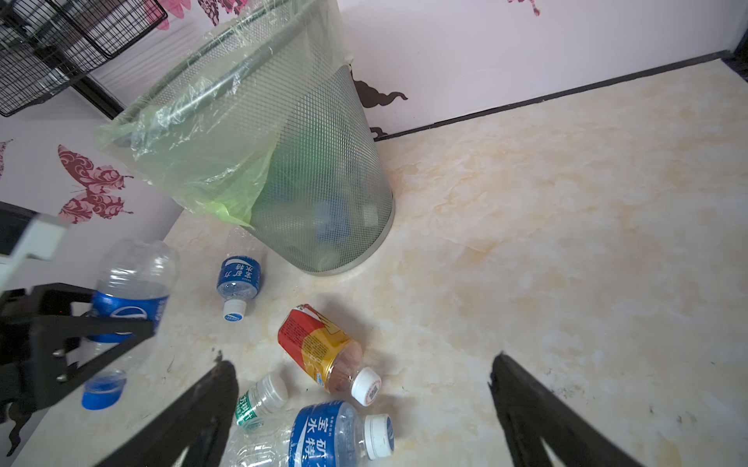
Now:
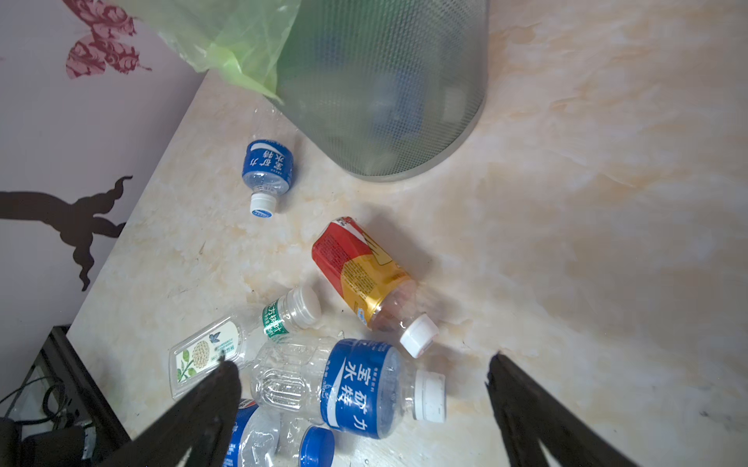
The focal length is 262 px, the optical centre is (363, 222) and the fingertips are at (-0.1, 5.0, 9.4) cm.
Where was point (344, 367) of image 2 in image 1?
[307, 424]
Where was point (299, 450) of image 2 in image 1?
out of view
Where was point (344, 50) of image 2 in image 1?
[293, 193]
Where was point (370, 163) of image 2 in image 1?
[320, 261]
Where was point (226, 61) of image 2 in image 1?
[219, 209]
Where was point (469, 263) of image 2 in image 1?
[399, 324]
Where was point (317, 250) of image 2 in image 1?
[282, 333]
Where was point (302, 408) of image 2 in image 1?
out of view
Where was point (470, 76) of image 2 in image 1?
[376, 198]
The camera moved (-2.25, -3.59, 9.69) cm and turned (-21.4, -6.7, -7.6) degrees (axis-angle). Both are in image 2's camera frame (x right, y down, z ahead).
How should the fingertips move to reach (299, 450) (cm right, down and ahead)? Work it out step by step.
Match in image 1: out of view, so can't triangulate
Estimated depth ≈ 21.6 cm
Right of the camera ≈ -5.2 cm
Down from the camera ≈ 17.7 cm
Offset = (right, down, depth) - fingertips = (-5.2, 17.7, 21.6) - (-0.1, 5.0, 9.4) = (-5.1, 12.7, 12.2) cm
Would the fingertips close on that exact spot? no
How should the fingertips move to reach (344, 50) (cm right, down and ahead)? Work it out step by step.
Match in image 1: (293, 193)
Lens distortion: small, but non-square pixels can throw off triangulation
Estimated depth ≈ 16.1 cm
Right of the camera ≈ -1.1 cm
Down from the camera ≈ -9.9 cm
Offset = (right, down, depth) - fingertips = (-1.1, -9.9, 16.1) - (-0.1, 5.0, 9.4) = (-1.0, -14.9, 6.7) cm
Would the fingertips close on that exact spot? no
